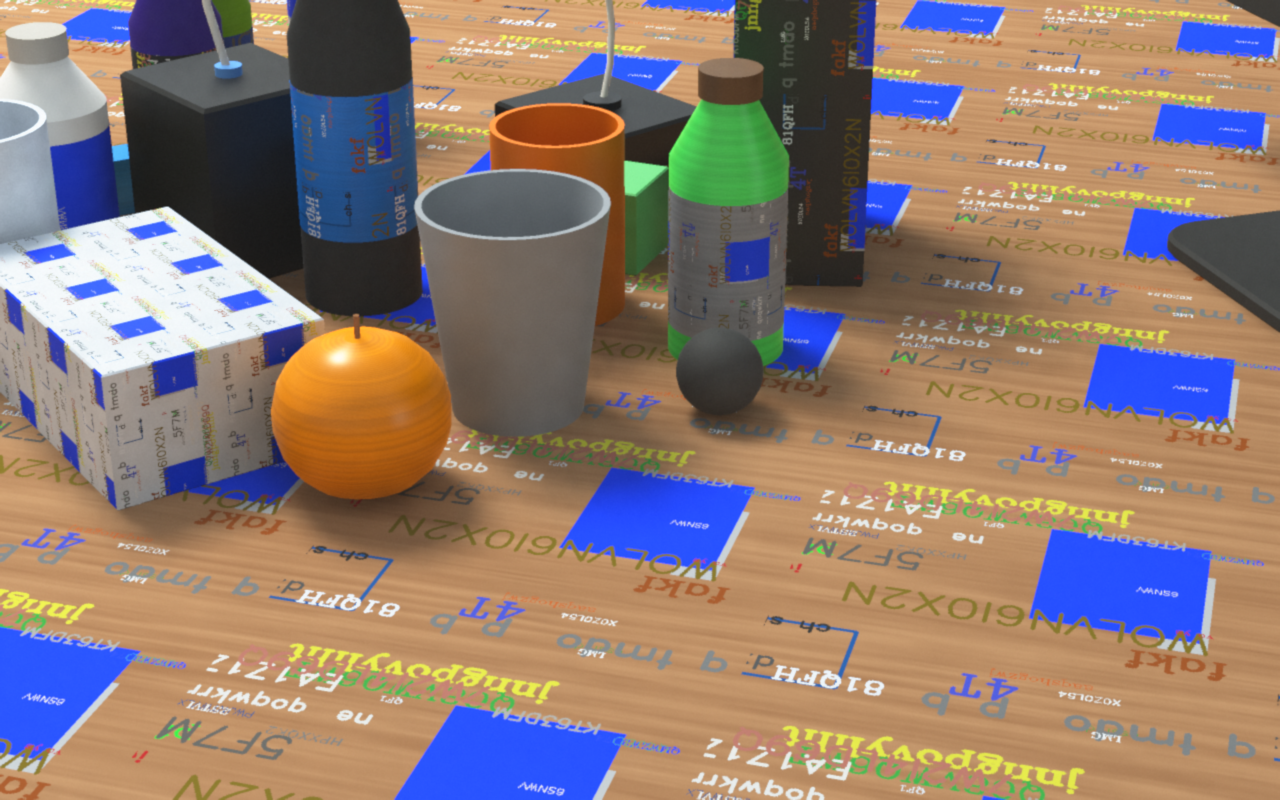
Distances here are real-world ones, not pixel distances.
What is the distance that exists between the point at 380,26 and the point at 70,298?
7.93 inches

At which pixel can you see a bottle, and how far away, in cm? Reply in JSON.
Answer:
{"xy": [728, 214], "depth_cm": 100.9}

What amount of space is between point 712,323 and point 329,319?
200mm

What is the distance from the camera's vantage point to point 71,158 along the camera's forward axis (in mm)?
1114

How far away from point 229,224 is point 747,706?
453mm

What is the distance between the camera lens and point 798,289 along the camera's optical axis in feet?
3.718

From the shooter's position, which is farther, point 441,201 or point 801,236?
point 801,236

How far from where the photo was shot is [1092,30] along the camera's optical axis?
1.546 meters

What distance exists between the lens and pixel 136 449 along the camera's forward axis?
36.07 inches

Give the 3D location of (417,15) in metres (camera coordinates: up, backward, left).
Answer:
(0.277, -1.579, 0.160)

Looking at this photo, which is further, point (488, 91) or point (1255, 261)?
point (488, 91)

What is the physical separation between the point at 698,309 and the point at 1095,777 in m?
0.354

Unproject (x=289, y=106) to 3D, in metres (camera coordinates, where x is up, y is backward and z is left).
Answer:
(0.149, -1.116, 0.178)

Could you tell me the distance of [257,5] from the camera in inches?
63.08

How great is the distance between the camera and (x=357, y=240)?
108.4cm

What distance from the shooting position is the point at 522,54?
1.495 meters

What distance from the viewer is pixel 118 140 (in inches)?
52.71

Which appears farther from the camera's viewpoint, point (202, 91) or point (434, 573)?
point (202, 91)

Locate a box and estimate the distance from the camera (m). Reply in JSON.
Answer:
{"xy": [146, 352], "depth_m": 0.914}
